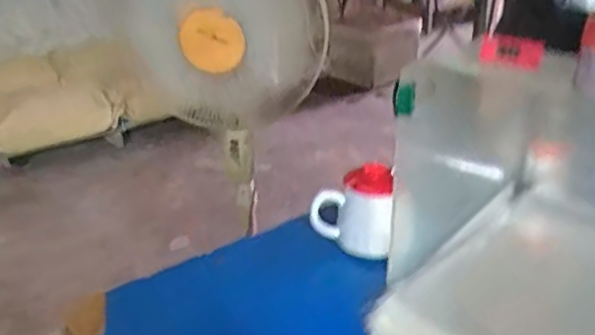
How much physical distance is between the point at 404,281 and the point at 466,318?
0.405 feet

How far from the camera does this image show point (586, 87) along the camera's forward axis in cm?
49.0

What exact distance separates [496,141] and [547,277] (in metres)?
0.203

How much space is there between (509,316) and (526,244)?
10.6 centimetres

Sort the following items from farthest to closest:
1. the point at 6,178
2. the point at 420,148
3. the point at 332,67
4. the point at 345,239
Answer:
the point at 332,67
the point at 6,178
the point at 345,239
the point at 420,148

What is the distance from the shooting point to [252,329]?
2.762 feet

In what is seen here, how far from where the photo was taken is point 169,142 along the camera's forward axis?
8.615 ft

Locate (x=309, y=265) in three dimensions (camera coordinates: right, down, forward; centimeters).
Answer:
(1.6, 12.9, 81.8)

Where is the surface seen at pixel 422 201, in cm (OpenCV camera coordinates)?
(14.1, 3.9, 70.7)

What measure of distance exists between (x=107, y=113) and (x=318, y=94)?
3.086ft

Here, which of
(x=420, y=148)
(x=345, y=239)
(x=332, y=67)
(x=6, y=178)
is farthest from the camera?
(x=332, y=67)

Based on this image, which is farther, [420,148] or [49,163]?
[49,163]

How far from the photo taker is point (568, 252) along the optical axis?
0.869 metres

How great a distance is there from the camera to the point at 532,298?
878 mm

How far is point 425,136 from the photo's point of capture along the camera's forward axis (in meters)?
0.663

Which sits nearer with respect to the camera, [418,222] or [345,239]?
[418,222]

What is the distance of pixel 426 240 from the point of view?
72.6 centimetres

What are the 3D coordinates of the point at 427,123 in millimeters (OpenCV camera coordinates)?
(136, -46, 652)

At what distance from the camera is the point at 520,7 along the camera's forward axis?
0.597 m

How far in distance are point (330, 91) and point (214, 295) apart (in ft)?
6.966

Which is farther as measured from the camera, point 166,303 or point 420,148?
point 166,303

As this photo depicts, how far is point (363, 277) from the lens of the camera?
0.825 meters

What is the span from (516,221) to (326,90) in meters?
2.059
